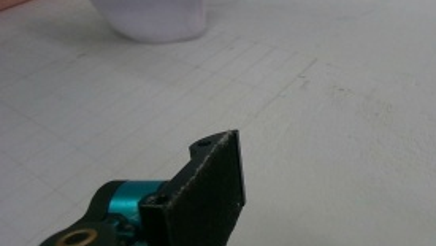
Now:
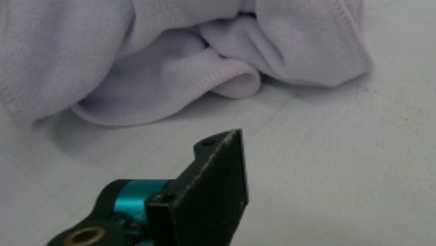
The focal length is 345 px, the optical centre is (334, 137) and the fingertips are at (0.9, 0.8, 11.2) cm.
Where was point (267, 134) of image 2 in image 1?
[251, 130]
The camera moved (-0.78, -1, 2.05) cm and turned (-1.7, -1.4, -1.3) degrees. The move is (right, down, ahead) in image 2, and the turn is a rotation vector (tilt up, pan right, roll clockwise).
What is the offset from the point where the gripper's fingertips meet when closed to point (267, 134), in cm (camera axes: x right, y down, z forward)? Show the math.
In image 1: (251, 130)
Lens distortion: small
Without the rotation = (251, 130) rotated by (1.7, 1.4, 1.3) degrees = (260, 118)
Disparity in y = 118 - 134 = -16 px
Pixels from centre = 118 - 137 = -19 px
Depth = (focal length × move down - pixels from centre × move ahead) / disparity = (345 × (-1) - (-19) × 2.05) / (-16) = (-345 - (-38.95)) / (-16) = -306.05 / (-16) = 19.1 cm
Right of the camera = (x - centre x) × depth / focal length = (267 - 334) × 19.1 / 345 = -3.7 cm
Down from the camera = (y - centre y) × depth / focal length = (134 - 137) × 19.1 / 345 = -0.2 cm
From the fingertips = (right, down, depth) - fingertips = (-3.7, -0.2, 19.1) - (0.9, 0.8, 11.2) = (-4.6, -1.0, 7.9) cm
If I closed now, would that point be between the fingertips? no
